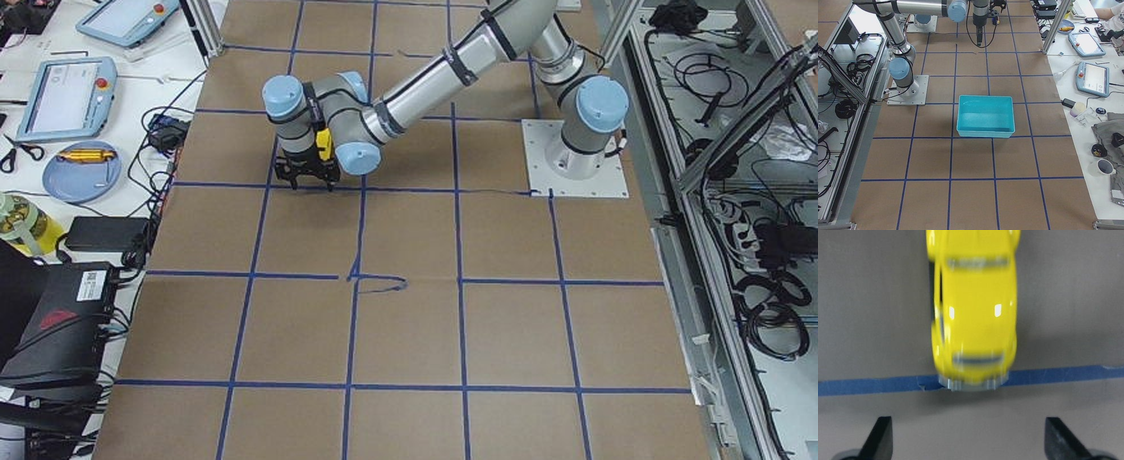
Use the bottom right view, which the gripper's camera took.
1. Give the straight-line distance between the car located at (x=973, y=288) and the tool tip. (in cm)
roughly 8.6 centimeters
